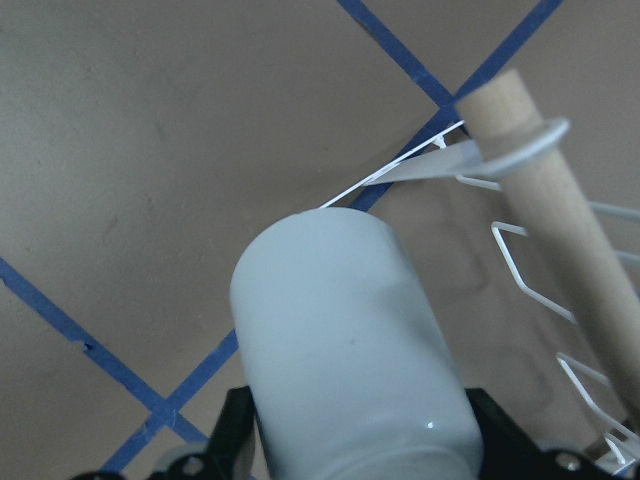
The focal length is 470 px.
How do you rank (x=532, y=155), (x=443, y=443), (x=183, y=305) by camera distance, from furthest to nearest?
(x=183, y=305) > (x=532, y=155) > (x=443, y=443)

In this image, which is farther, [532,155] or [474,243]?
[474,243]

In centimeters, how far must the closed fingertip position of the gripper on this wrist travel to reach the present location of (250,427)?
3.8

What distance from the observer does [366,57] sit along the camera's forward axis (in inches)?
10.07

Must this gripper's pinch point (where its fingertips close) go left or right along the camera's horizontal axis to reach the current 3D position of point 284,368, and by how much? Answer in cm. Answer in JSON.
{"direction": "left", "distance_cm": 2.2}

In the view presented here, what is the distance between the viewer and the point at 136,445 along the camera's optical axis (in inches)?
10.38

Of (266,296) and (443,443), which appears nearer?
(443,443)

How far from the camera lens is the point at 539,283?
10.63 inches

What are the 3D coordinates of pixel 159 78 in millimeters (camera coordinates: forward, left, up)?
(249, 87, 87)

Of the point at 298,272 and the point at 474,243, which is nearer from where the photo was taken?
the point at 298,272

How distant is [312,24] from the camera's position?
0.252 metres

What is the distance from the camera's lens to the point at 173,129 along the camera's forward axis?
0.826ft

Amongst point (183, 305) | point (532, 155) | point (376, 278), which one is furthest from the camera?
point (183, 305)

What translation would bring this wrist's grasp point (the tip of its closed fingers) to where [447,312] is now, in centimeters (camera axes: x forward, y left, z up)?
(10.9, -6.1, 1.6)

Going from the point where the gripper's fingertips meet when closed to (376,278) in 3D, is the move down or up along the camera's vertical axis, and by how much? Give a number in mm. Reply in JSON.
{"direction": "up", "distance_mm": 47}

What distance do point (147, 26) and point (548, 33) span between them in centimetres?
22.1

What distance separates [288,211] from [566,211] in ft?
0.460

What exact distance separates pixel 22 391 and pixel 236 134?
18.6cm

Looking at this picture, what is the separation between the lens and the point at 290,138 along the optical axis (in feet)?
0.841

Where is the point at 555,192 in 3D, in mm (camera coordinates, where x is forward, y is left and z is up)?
(224, -112, 23)

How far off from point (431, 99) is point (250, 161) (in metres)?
0.107

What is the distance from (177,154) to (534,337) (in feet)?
0.754

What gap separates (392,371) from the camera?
0.373 ft

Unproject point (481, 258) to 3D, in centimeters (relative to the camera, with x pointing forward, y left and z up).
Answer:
(26.8, -9.2, -1.1)

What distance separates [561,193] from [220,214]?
17.5 cm

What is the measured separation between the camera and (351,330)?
12.2 centimetres

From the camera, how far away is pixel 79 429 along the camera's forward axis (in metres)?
0.261
